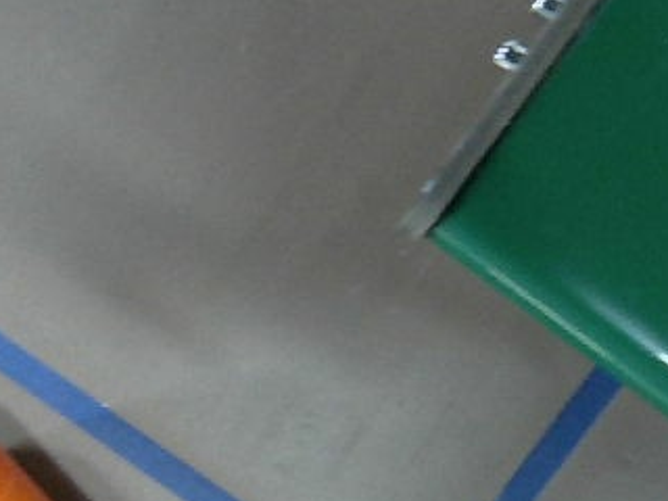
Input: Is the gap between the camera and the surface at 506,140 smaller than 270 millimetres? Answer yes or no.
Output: yes
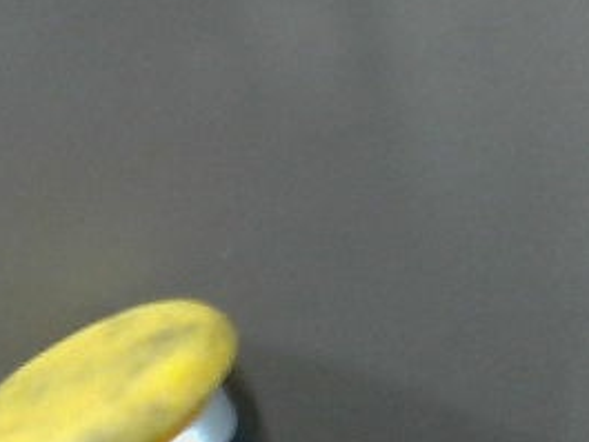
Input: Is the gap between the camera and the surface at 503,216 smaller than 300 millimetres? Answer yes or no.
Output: yes
